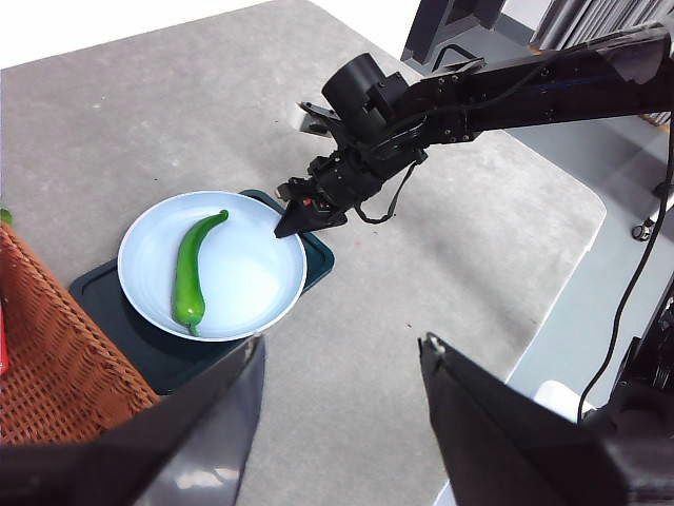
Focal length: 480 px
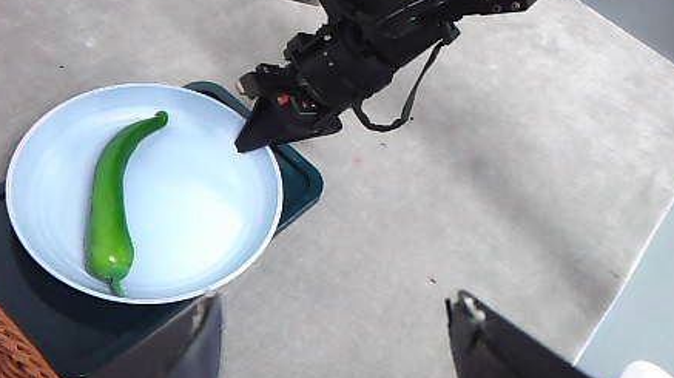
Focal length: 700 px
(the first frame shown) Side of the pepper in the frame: left.
